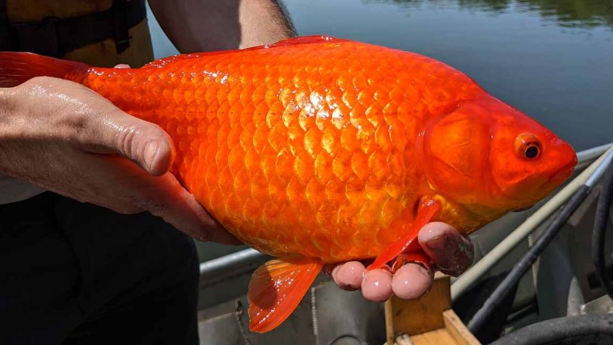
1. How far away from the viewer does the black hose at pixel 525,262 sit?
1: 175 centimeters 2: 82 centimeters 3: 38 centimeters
2
